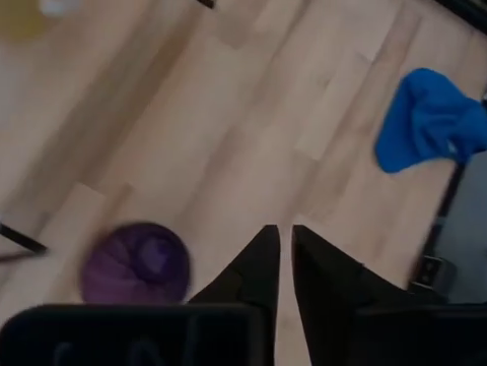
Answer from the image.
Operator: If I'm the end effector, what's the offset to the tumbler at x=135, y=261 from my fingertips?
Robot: 16.3 cm to the left, 17.5 cm down and 25.8 cm forward to reach the tumbler at x=135, y=261.
